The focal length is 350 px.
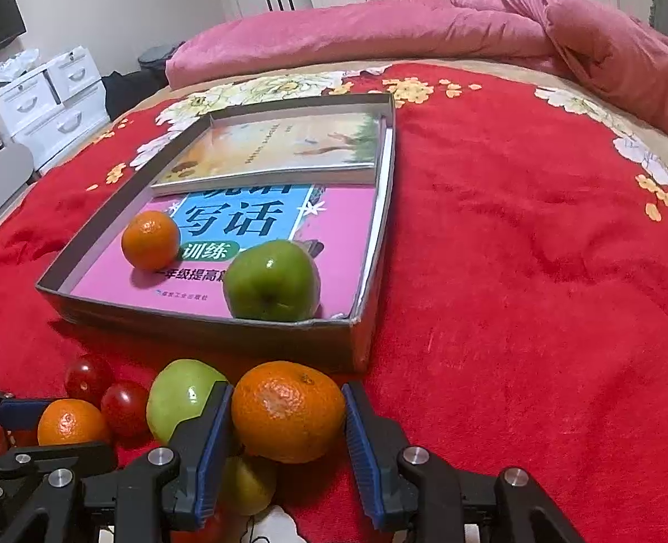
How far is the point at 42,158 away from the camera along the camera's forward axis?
967mm

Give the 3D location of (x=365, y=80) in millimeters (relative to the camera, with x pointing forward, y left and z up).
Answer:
(431, -51, 269)

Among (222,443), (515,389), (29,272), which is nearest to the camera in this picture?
(222,443)

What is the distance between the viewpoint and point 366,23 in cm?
59.2

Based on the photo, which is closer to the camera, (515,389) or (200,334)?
(515,389)

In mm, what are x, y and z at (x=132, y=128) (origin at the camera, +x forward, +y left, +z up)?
(485, 337, 258)

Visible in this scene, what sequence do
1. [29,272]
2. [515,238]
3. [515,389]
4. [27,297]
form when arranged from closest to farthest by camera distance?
[515,389]
[515,238]
[27,297]
[29,272]

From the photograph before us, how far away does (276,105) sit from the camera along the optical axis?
0.36 metres

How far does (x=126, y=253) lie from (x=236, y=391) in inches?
5.65

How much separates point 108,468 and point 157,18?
2.87 m

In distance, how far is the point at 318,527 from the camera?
0.327 feet

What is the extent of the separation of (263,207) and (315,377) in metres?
0.16

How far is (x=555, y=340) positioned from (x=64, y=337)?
0.29m

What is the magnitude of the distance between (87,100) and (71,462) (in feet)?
5.53

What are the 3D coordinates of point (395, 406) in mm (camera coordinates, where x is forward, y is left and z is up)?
(130, -26, -54)

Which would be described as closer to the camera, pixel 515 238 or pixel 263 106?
pixel 515 238

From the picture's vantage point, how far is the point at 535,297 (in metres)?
0.16

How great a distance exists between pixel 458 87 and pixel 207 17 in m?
3.12

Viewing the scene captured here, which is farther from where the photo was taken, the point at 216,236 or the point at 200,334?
the point at 216,236

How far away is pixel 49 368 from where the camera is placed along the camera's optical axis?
16.2 cm

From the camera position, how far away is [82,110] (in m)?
1.11

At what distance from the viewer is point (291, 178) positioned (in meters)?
0.26

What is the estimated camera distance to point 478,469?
0.10m
